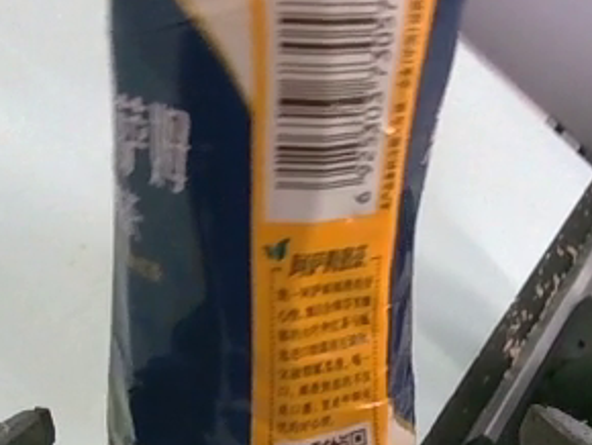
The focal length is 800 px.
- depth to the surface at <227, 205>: 0.113m.
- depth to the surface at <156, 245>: 0.122m.
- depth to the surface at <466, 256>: 0.604m.
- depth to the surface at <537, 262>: 0.635m.
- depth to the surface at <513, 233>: 0.637m.
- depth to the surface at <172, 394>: 0.129m.
